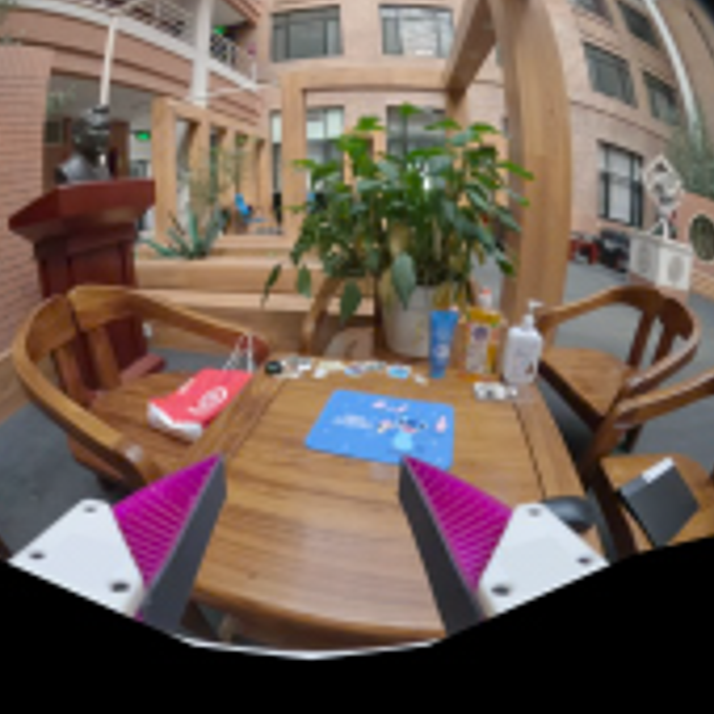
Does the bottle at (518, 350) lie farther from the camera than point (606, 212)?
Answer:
nope
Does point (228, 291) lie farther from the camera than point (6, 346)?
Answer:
yep
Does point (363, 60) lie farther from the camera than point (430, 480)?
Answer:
yep
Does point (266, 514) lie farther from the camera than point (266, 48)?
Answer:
nope
